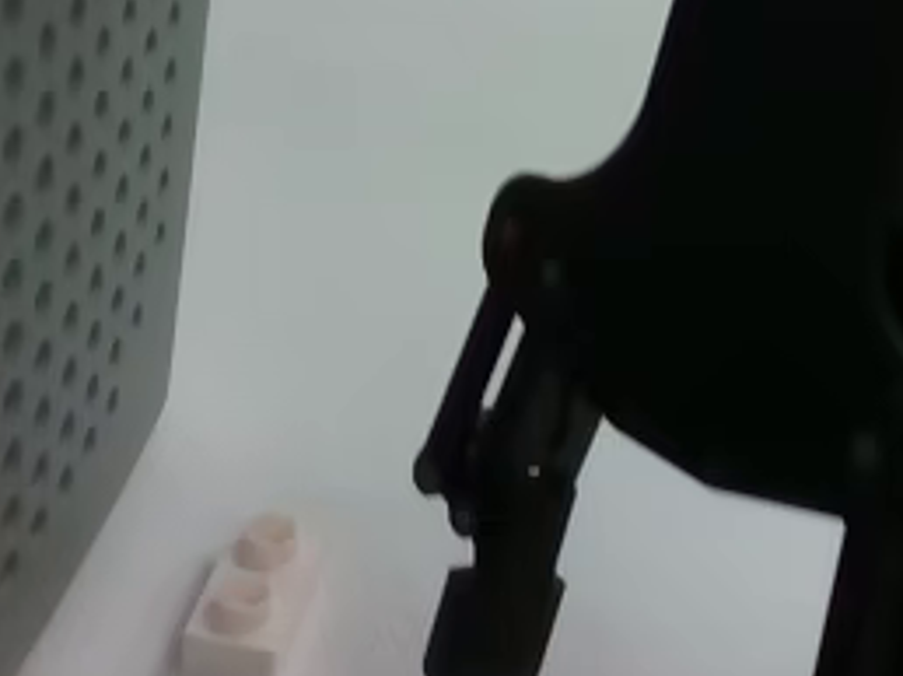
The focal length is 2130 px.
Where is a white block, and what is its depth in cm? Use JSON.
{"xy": [232, 653], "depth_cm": 34.0}
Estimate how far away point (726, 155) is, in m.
0.248
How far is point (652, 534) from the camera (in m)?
0.390
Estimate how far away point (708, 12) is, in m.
0.247
